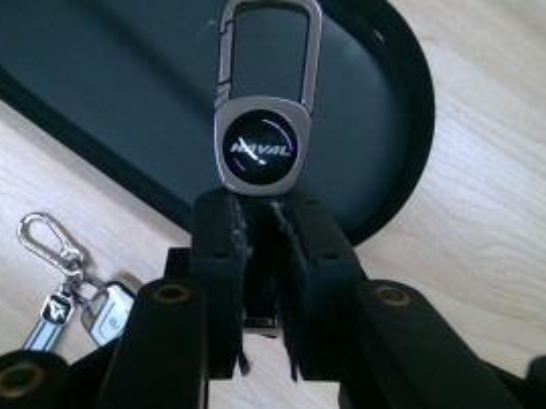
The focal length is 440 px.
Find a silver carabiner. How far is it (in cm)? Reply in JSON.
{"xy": [67, 258], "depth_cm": 26.0}
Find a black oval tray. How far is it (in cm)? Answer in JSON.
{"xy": [85, 43], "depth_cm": 25.3}
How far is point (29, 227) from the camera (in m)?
0.260
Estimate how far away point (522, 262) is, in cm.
25.4
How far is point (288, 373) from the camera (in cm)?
26.0
